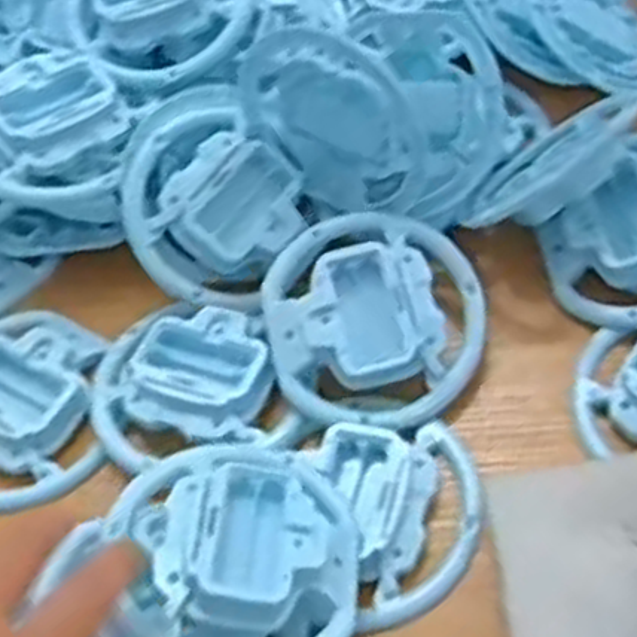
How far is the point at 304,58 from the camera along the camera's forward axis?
50.3cm

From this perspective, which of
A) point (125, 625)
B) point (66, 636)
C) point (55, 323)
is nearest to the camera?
point (66, 636)

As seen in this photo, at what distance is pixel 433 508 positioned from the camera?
47.5cm

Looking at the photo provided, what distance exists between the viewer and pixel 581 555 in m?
0.45

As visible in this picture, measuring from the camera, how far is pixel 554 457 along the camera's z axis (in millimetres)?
482

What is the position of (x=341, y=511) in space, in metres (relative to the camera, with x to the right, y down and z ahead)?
(0.010, 0.080, 0.464)

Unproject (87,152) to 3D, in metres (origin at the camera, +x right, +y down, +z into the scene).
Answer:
(-0.116, -0.084, 0.553)

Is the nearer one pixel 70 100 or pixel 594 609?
pixel 594 609

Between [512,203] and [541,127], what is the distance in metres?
0.10

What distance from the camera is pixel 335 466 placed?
0.48 m

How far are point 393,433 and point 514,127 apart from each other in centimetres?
19.3

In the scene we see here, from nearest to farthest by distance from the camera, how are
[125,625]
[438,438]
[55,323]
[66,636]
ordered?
1. [66,636]
2. [125,625]
3. [438,438]
4. [55,323]

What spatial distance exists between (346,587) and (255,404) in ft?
0.34

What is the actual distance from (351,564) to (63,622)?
130 mm

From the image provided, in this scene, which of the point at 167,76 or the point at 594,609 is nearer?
the point at 594,609

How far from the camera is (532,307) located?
528mm

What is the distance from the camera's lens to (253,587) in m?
0.41

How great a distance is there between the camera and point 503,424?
497mm

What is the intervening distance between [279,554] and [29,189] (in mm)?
229

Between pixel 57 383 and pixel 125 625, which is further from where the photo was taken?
pixel 57 383

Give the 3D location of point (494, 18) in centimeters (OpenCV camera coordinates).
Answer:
(9.6, -16.3, 57.8)

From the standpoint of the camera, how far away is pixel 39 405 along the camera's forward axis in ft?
1.71

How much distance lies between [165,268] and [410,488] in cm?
16.0
